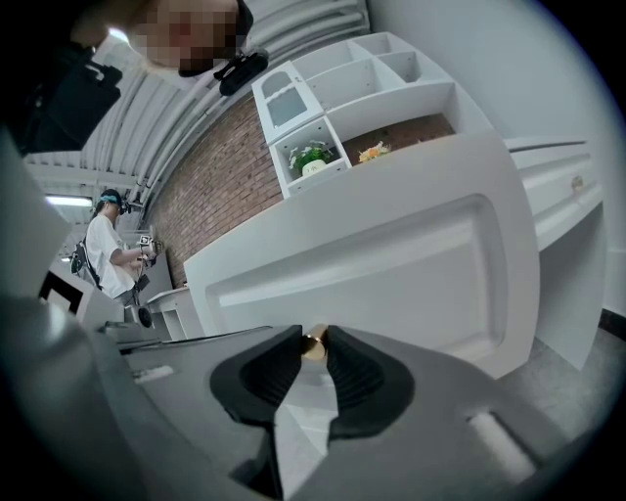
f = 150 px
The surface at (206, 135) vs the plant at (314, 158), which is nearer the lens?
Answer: the plant at (314, 158)
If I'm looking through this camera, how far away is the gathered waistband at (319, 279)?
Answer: The camera can't see the gathered waistband from here.
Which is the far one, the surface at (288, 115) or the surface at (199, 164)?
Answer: the surface at (199, 164)
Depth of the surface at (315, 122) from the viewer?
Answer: 20.7in
